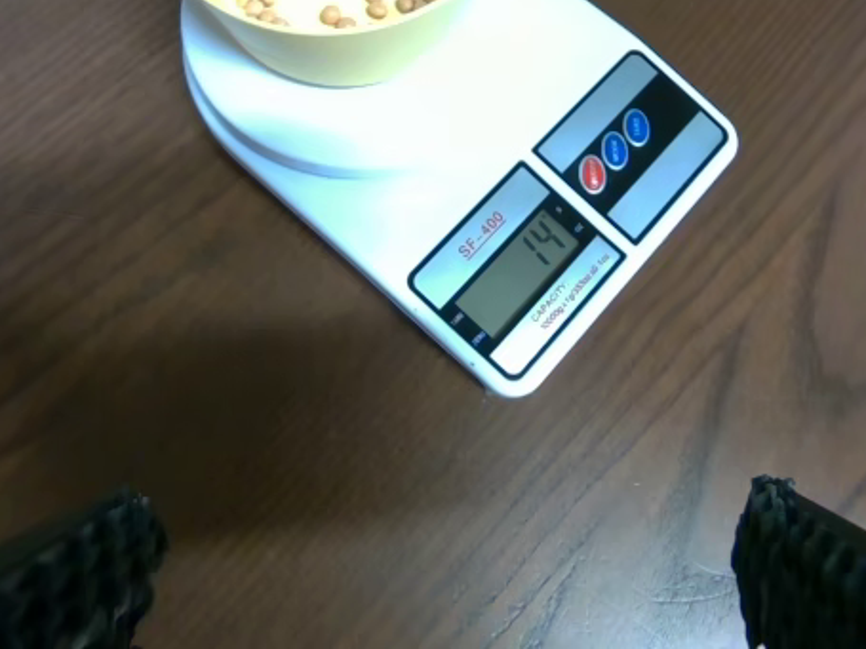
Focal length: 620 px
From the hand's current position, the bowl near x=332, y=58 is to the left.
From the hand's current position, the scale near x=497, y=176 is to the right.
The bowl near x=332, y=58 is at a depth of 20.6 centimeters.
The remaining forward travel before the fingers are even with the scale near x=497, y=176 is 16.6 centimeters.
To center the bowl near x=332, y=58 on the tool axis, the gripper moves 4.0 centimeters left and 5.6 centimeters up.
